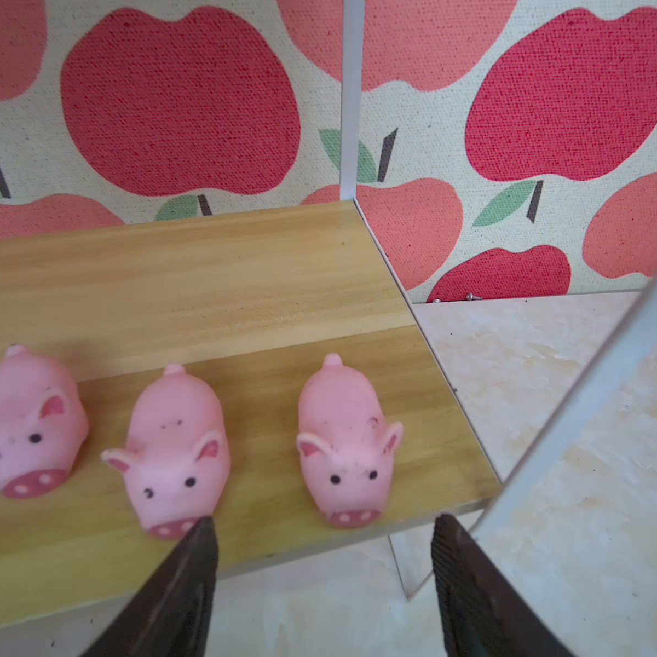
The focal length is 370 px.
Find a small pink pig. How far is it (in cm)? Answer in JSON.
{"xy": [172, 464], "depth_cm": 10.7}
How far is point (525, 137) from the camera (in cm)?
34.7
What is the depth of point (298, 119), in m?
0.317
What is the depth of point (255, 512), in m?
0.123
